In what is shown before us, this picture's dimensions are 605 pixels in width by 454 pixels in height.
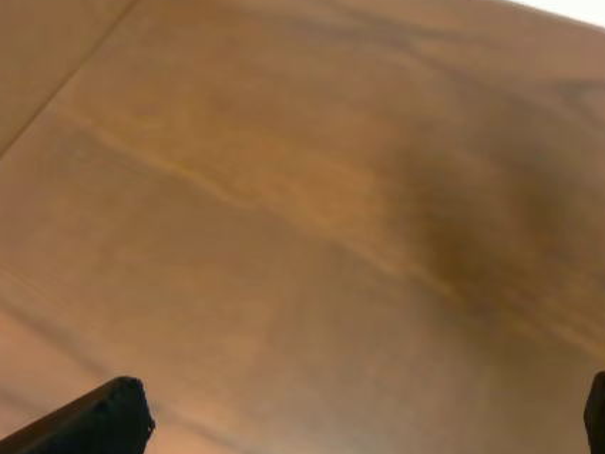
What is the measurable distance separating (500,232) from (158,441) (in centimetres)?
34.4

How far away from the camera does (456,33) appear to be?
500 mm

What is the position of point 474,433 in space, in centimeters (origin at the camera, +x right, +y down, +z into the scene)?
(13.5, 16.2, 34.5)

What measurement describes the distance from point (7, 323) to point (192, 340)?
183mm

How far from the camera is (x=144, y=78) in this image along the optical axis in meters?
0.554

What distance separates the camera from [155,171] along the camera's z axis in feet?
1.637

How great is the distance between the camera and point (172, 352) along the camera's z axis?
1.376ft

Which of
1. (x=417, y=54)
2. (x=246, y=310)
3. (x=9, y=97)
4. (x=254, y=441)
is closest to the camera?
(x=254, y=441)

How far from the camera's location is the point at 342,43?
0.523 m

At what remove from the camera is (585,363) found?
347 millimetres

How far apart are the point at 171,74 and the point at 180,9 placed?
0.337 feet

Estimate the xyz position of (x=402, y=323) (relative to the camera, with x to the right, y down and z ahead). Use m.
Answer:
(0.086, 0.083, 0.389)

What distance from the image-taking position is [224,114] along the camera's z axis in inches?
20.20

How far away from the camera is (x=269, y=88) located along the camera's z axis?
0.515 metres

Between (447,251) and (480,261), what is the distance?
30 millimetres

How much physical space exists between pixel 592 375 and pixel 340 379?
20.4cm

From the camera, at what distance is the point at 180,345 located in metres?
0.421

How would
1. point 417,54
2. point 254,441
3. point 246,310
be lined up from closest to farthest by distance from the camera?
point 254,441 < point 246,310 < point 417,54

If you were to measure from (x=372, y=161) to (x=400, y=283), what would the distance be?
0.422 feet

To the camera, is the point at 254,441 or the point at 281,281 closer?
the point at 254,441

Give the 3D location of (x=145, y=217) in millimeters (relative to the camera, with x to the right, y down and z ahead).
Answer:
(-154, -10, 480)

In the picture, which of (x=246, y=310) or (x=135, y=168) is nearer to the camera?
(x=246, y=310)

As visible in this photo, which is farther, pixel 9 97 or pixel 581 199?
pixel 9 97
